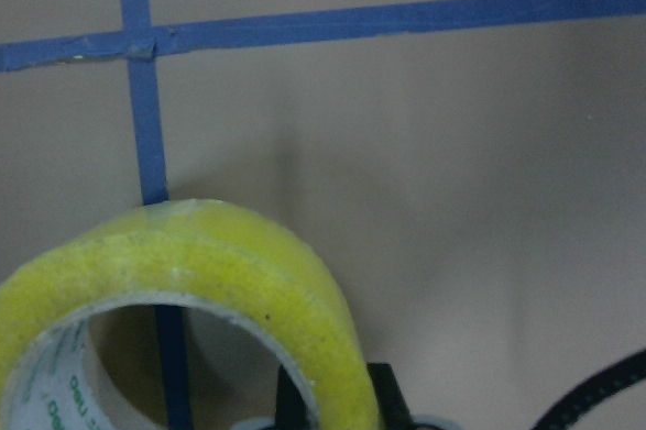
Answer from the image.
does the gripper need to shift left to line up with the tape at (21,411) yep
